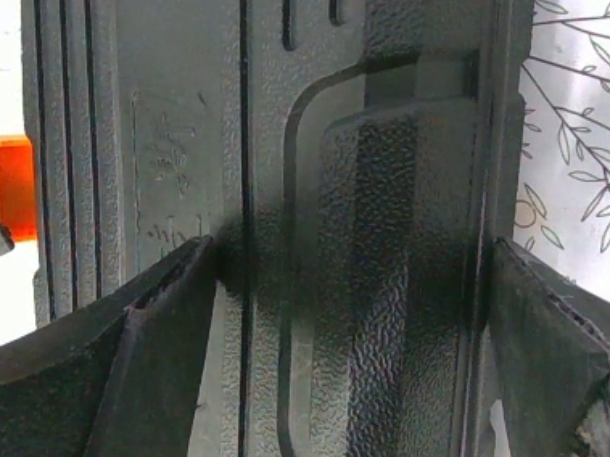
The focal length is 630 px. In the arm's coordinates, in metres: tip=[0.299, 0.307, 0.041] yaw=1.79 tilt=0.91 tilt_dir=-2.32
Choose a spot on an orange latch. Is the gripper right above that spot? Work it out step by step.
Orange latch: pixel (0, 161)
Where the gripper would land: (352, 251)
Error right in the image ≈ -0.123 m
Error up in the image ≈ 0.014 m
Image right, in the arm's axes = (cos(yaw), sin(yaw)) = (cos(1.79), sin(1.79)) = (-0.217, 0.976)
Image up, in the arm's axes = (-sin(yaw), cos(yaw)) = (-0.976, -0.217)
Move = error right × image right + error up × image up = -0.123 × (-0.217, 0.976) + 0.014 × (-0.976, -0.217) = (0.013, -0.123) m
Goal = tip + move = (0.299, 0.307) + (0.013, -0.123) = (0.312, 0.184) m
Distance to move = √(0.013² + (-0.123)²) = 0.124 m
Lined up (within 0.02 m)? 0.124 ≥ 0.02, so no
